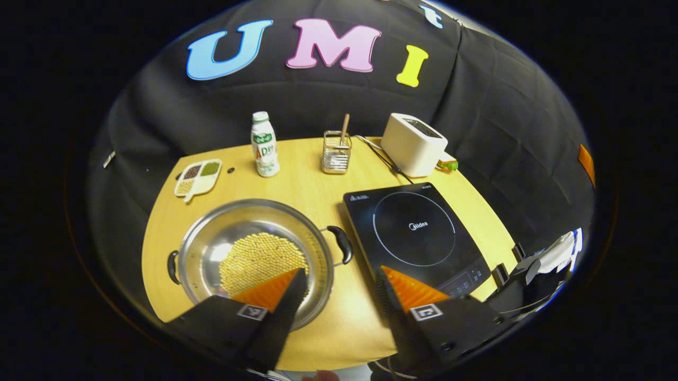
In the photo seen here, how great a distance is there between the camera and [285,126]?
637 mm

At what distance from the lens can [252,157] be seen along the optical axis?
52.7 centimetres

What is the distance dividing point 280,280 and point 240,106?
26.64 inches

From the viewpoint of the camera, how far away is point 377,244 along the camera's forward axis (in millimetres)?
279

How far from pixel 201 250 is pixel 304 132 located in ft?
2.113

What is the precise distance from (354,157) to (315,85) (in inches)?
14.83

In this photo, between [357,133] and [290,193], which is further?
[357,133]

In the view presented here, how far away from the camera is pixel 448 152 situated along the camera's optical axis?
2.590 feet

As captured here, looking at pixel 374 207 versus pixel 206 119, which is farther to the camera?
pixel 206 119

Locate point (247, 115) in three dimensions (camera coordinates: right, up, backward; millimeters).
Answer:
(-359, 350, -528)

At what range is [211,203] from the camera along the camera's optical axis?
1.167 ft

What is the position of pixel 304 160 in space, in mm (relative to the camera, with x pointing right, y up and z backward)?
(-115, 127, -537)

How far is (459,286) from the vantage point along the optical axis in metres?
0.214

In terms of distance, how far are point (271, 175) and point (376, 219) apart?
321 mm

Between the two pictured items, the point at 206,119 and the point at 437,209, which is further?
the point at 206,119

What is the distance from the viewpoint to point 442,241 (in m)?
0.286

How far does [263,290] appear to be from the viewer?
0.091 m

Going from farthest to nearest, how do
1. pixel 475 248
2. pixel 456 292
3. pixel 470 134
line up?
1. pixel 470 134
2. pixel 475 248
3. pixel 456 292

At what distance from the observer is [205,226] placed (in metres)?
0.247

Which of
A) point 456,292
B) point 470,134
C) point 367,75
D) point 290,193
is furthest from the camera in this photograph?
point 470,134

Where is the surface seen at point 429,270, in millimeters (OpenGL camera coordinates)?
(160, -154, -242)

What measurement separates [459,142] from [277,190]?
3.075 ft

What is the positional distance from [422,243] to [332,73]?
2.346 feet
